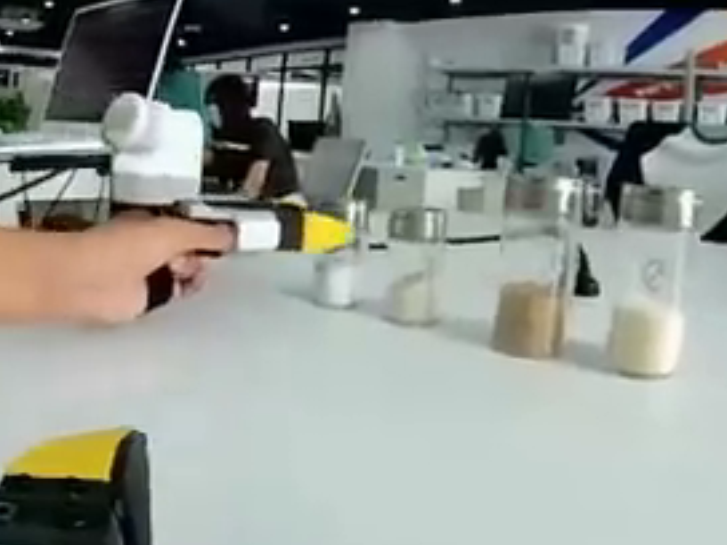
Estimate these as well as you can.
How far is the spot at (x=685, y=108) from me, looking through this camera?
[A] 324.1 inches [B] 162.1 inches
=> [B]
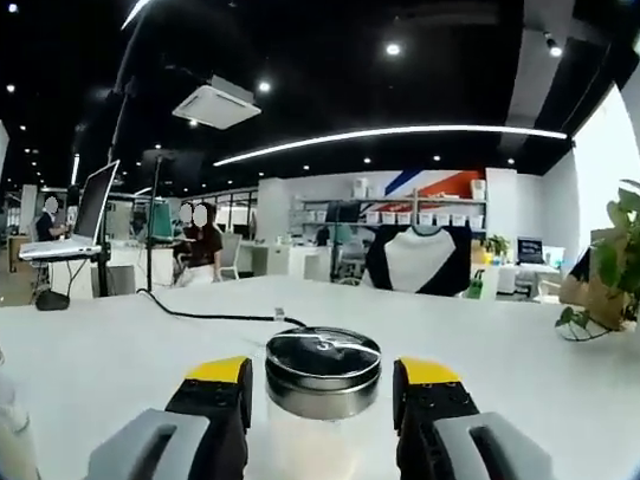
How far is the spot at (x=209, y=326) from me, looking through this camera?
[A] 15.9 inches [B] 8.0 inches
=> [A]
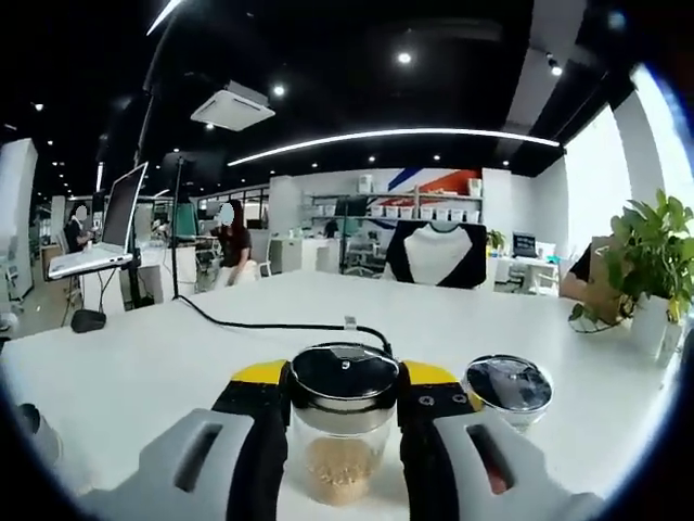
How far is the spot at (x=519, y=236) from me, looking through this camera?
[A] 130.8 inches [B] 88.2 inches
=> [B]
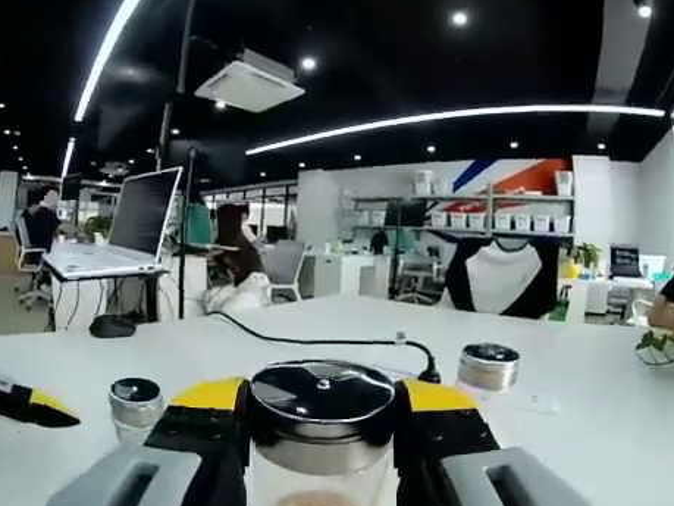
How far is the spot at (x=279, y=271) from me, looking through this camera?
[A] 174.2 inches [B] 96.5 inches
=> [B]
